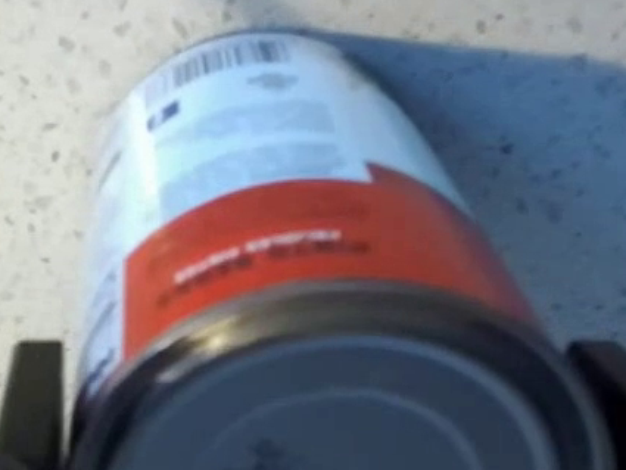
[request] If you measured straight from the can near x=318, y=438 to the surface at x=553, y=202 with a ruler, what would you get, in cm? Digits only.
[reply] 13.5
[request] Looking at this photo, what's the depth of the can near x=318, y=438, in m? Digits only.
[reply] 0.140
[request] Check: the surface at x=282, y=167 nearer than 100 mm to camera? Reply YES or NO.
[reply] NO.
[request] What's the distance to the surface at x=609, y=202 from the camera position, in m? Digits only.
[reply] 0.262
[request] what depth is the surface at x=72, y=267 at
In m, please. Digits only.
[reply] 0.251
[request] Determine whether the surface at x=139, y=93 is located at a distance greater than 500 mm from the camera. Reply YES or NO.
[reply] NO.
